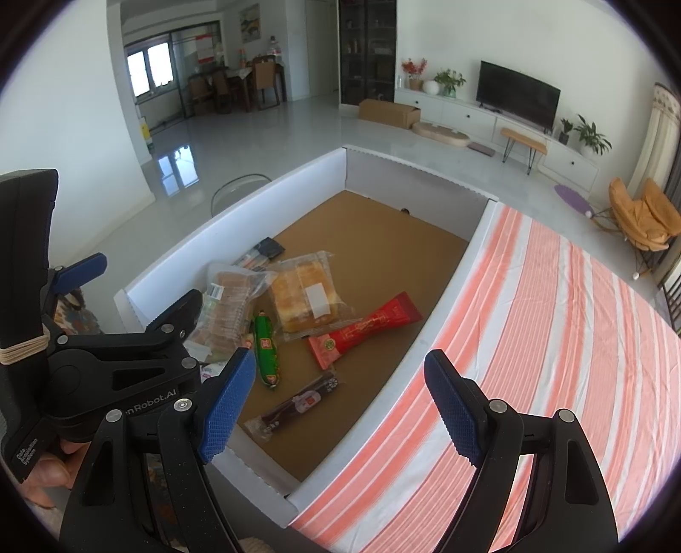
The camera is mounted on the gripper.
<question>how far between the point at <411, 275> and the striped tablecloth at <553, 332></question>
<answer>252 millimeters</answer>
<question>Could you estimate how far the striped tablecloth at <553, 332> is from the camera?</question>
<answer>295 millimeters</answer>
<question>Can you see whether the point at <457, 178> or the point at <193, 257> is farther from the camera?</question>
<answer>The point at <457, 178></answer>
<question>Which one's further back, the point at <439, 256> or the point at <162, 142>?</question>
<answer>The point at <162, 142></answer>
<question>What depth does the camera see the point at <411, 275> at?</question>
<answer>390 millimeters</answer>
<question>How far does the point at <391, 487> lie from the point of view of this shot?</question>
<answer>197 millimeters</answer>
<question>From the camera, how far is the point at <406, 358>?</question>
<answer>205 millimeters</answer>
